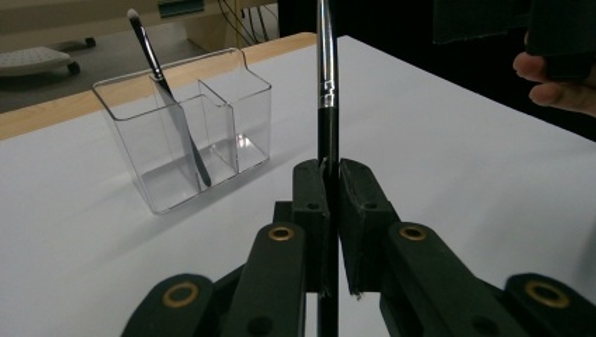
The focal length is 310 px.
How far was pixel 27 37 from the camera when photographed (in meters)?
1.089

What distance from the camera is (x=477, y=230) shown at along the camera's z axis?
27.8 centimetres

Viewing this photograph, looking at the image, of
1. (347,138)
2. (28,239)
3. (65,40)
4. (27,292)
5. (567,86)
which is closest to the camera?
(567,86)

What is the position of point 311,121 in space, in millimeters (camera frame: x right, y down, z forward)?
(16, -59, 385)

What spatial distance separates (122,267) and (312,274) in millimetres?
210

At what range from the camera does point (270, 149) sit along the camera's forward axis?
13.41 inches

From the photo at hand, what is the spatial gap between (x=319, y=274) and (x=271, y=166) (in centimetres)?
24.9

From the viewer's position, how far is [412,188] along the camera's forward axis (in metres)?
0.312

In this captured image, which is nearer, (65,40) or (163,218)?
(163,218)

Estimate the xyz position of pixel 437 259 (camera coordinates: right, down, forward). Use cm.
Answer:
(2.8, 1.8, 6.1)

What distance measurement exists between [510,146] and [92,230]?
0.459 m

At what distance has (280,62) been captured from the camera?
0.500m

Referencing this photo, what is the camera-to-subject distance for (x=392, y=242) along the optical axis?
6.7 centimetres

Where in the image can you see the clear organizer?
[184, 127]

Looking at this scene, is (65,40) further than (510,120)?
Yes

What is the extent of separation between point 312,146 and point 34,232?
0.264 meters

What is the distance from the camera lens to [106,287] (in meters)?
0.218

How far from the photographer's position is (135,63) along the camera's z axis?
172.3 cm
